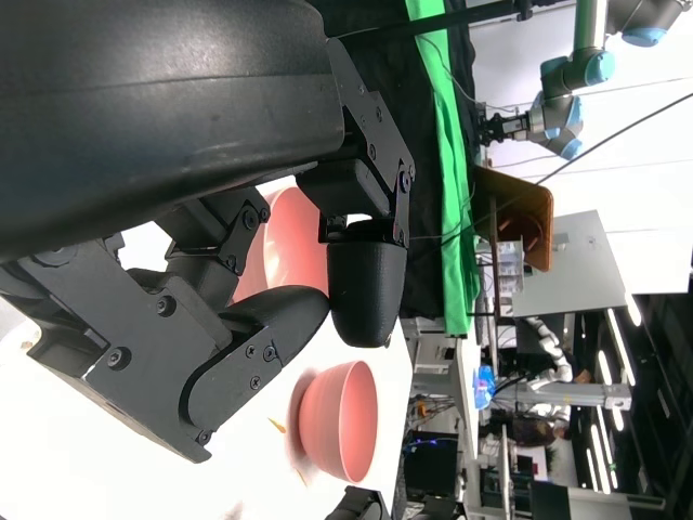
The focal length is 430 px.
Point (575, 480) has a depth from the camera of 170.4 inches.
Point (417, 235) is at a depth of 42.0 inches.
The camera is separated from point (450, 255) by 42.6 inches.
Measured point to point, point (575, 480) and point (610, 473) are 13.0 inches apart.
